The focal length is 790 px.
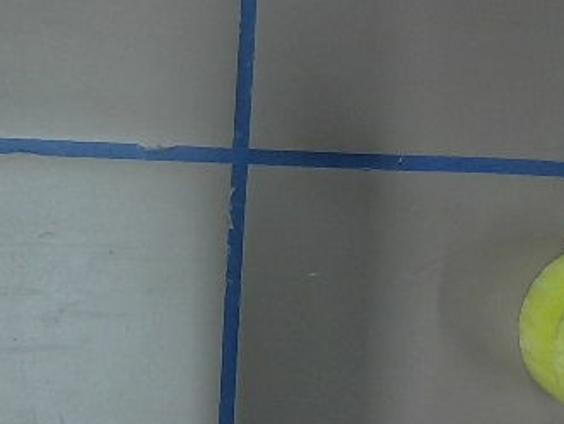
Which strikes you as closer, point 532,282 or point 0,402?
point 0,402

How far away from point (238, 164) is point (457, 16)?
16.5 cm

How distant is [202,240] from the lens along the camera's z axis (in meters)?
0.50

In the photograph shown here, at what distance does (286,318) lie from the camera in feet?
1.70

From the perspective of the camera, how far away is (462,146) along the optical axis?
0.52 m

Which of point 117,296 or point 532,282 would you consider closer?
point 117,296

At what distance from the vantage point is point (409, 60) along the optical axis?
1.654 feet

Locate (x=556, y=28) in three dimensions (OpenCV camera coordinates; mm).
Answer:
(171, -116, 513)

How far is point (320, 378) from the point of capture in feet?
1.72

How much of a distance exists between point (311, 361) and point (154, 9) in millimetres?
246

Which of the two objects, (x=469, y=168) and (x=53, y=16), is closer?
(x=53, y=16)

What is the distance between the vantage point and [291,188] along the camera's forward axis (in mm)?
506

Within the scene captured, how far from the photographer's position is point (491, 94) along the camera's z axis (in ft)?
1.69

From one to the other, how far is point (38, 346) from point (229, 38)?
23.0cm

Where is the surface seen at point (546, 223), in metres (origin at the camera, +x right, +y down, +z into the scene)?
(0.170, 0.007, 0.530)

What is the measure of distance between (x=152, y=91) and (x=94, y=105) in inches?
1.46

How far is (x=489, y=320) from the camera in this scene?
53.5 centimetres

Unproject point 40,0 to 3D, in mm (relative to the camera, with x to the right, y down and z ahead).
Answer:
(-148, -129, 471)

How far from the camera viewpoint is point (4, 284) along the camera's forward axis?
49.1 centimetres

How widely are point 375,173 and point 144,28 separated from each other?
0.17 m

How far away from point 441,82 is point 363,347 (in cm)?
17.7
